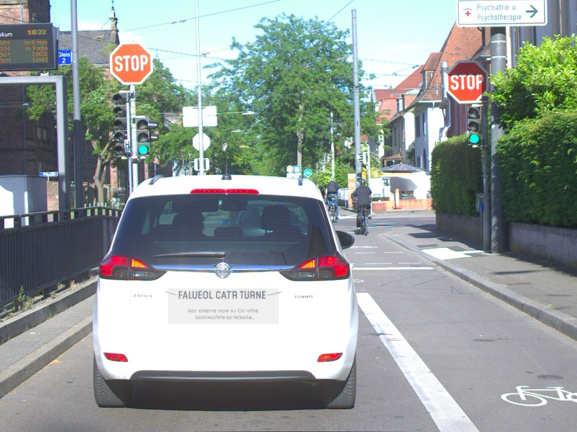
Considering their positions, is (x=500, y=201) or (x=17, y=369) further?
(x=500, y=201)

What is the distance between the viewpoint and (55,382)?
32.1 ft

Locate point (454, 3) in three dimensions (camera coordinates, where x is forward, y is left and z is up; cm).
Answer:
(2452, -329, 421)

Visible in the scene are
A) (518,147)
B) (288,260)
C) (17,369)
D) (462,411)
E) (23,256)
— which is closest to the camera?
(288,260)

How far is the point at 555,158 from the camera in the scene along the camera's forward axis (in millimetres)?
20609

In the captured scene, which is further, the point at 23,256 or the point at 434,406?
the point at 23,256

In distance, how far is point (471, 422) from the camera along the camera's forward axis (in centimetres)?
823

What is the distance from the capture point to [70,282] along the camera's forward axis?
15257 mm

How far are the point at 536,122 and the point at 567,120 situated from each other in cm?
292

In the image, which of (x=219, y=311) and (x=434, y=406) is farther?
(x=434, y=406)

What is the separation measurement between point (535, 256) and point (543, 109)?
2970 millimetres

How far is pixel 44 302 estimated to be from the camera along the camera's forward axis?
44.3 ft

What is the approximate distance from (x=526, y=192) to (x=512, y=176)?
47.3 inches

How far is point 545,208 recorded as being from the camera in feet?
71.2

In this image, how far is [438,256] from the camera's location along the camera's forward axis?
2586 cm

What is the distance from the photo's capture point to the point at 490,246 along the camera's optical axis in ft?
91.9

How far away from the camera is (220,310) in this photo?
775 centimetres

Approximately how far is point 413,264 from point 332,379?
16374 mm

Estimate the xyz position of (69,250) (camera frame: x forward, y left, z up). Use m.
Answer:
(14.97, 2.65, -0.41)

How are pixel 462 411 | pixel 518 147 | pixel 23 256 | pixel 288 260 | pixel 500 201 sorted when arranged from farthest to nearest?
pixel 500 201 → pixel 518 147 → pixel 23 256 → pixel 462 411 → pixel 288 260

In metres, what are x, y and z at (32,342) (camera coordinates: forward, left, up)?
(11.34, 2.34, -1.15)

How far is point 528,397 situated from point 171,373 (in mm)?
3036

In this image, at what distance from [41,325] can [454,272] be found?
11.0m
